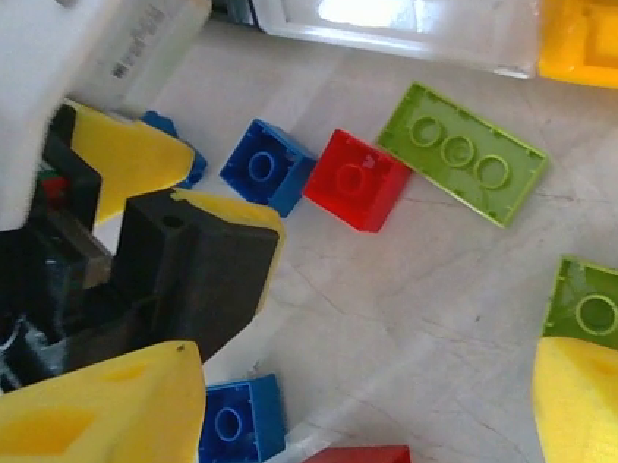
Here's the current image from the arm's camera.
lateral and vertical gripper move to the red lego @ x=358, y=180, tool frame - left 0.2 centimetres, down 4.0 centimetres
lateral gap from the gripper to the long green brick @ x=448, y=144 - right 3.5 centimetres
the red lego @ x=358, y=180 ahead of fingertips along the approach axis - 13.6 centimetres
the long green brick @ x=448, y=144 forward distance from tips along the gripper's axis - 14.1 centimetres
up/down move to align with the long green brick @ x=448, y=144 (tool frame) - down 2.6 centimetres
